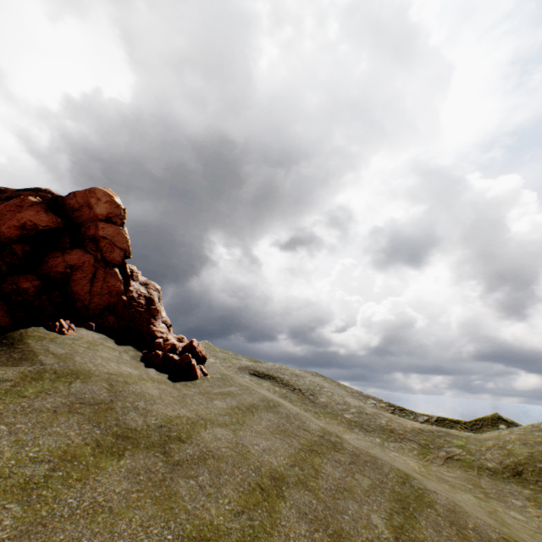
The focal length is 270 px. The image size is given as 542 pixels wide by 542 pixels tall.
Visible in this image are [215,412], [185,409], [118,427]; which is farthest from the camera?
[215,412]

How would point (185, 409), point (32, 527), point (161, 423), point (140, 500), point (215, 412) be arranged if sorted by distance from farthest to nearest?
point (215, 412), point (185, 409), point (161, 423), point (140, 500), point (32, 527)

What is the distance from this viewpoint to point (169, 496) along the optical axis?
6.07m

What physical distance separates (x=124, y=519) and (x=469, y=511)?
35.7ft

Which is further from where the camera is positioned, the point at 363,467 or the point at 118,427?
the point at 363,467

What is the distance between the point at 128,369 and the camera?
36.9ft

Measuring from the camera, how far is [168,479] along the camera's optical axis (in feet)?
21.3

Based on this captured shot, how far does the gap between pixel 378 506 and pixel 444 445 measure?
826 inches

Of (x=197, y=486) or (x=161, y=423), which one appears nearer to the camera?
(x=197, y=486)

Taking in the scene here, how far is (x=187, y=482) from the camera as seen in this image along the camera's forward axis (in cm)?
662

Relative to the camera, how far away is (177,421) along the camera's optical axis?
8.73 meters

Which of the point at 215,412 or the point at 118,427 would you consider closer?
the point at 118,427

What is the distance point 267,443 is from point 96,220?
1432cm

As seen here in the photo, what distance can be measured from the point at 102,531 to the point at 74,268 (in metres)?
12.2

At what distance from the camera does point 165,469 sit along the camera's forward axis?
6.74 metres

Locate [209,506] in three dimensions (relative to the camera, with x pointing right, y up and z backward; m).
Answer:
(-1.41, -5.40, -6.23)

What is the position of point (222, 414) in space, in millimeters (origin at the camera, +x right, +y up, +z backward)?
(-1911, -5632, -10633)

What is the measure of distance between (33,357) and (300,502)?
948 centimetres

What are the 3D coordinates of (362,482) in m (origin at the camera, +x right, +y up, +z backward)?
(3.08, -7.15, -9.16)

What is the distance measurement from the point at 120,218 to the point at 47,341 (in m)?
7.93

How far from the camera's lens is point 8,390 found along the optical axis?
23.5ft

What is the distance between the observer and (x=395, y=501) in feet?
28.4

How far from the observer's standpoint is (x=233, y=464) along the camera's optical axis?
308 inches
